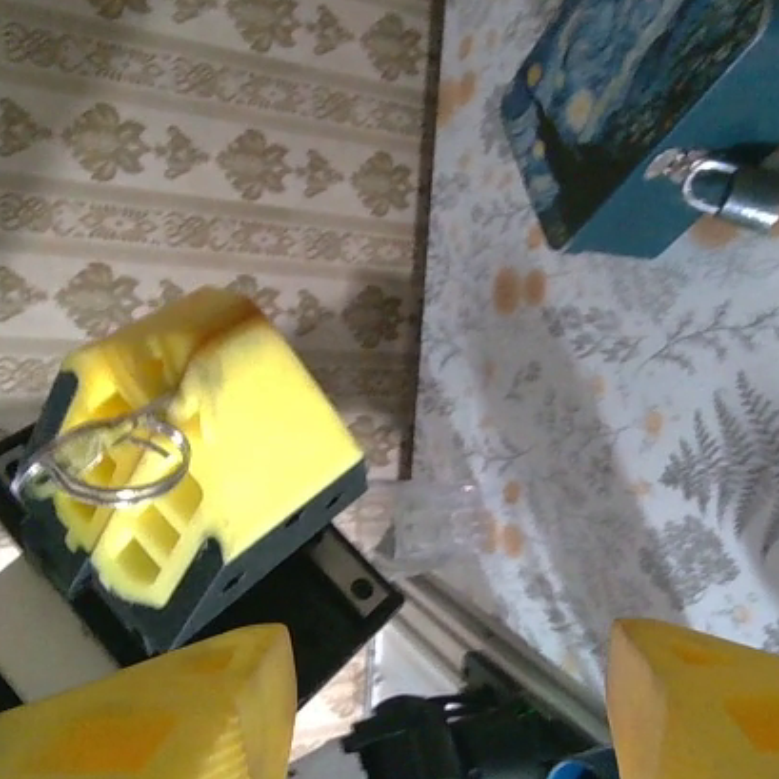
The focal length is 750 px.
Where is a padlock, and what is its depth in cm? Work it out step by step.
Location: (755, 193)
Edge pixels: (725, 217), (742, 166)
Span in the image = sqrt((742 - 725)^2 + (217 - 166)^2) = 54 px
True span: about 2.6 cm
Depth = focal length * true span / span in the image = 750 * 2.6 / 54 = 36.1 cm
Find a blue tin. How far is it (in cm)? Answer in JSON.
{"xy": [699, 33], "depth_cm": 34.0}
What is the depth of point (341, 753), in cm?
47.9
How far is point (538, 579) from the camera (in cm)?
56.8
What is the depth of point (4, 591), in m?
0.167
